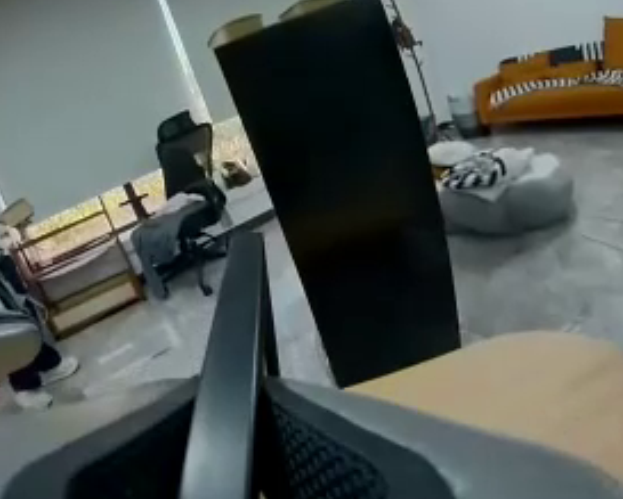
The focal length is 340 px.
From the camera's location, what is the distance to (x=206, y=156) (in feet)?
7.286

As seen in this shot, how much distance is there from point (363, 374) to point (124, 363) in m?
1.273

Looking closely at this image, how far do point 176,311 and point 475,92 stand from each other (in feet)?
10.115

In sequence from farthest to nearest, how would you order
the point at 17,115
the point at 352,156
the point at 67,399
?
the point at 17,115 > the point at 67,399 > the point at 352,156

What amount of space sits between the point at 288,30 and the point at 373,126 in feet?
0.834

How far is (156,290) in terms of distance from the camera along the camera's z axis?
2041mm

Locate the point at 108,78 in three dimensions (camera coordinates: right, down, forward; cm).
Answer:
(-147.5, -127.4, 206.2)

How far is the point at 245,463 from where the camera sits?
8.0cm

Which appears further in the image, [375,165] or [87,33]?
[87,33]

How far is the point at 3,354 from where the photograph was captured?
14.5 cm

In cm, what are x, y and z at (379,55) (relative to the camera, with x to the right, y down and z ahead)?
(14.7, -37.6, 62.4)

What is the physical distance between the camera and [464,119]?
123.19 inches

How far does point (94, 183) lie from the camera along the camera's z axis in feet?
7.186

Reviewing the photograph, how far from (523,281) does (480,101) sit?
226.8 centimetres

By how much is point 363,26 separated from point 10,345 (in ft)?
2.379

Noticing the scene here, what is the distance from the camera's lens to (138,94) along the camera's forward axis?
2.222 meters

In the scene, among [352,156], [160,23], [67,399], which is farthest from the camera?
[160,23]

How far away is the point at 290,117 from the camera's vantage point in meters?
0.658

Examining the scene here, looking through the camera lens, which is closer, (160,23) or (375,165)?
(375,165)

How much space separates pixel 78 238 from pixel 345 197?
7.536ft

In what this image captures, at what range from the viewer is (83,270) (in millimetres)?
2133

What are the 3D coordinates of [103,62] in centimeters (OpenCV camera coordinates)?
(-150.2, -139.3, 201.3)

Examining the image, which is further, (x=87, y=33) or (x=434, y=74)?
(x=434, y=74)
